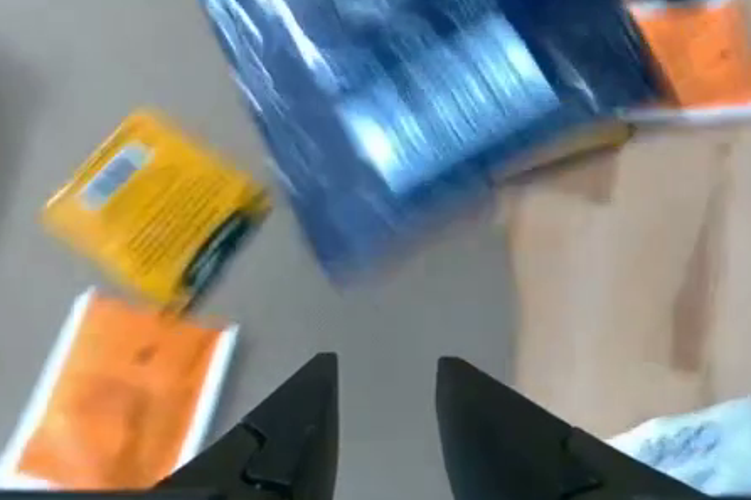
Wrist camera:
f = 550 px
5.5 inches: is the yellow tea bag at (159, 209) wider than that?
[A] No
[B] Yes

[A] No

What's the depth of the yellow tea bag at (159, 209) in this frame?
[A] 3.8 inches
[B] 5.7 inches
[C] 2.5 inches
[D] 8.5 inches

[D] 8.5 inches

